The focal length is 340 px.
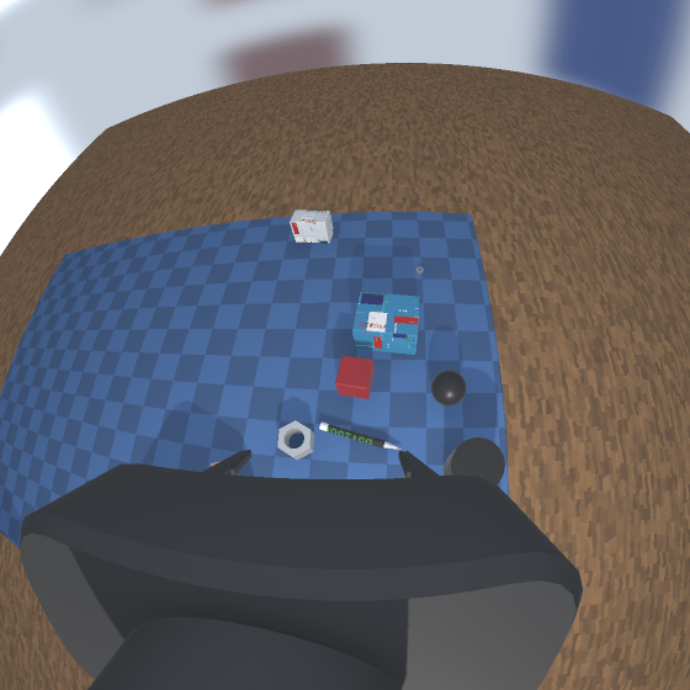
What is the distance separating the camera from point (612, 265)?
1396 millimetres

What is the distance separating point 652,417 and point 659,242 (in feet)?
4.136

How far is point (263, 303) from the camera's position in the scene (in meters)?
0.510

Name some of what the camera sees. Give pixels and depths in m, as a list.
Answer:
- box (387,323): 0.408 m
- pen (356,436): 0.387 m
- nut (288,433): 0.394 m
- block (355,377): 0.392 m
- ball (449,387): 0.368 m
- cylinder (477,460): 0.316 m

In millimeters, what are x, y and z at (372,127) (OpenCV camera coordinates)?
(213, -1667, 2251)

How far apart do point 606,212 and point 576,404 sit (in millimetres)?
1387

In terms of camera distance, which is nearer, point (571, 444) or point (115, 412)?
point (115, 412)

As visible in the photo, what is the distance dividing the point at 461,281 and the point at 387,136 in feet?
7.214

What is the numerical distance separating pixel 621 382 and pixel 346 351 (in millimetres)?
1349

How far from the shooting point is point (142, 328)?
1.716ft

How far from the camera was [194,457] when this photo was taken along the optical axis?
404 mm

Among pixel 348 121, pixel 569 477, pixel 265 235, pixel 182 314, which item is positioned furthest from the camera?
pixel 348 121

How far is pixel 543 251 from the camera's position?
148.0 cm

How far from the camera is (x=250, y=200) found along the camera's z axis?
1.937 meters

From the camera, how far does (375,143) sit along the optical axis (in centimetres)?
211.3

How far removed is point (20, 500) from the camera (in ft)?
1.252

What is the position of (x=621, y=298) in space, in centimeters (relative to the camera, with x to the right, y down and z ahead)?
(137.1, -22.9, 129.7)

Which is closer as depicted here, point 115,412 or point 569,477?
point 115,412
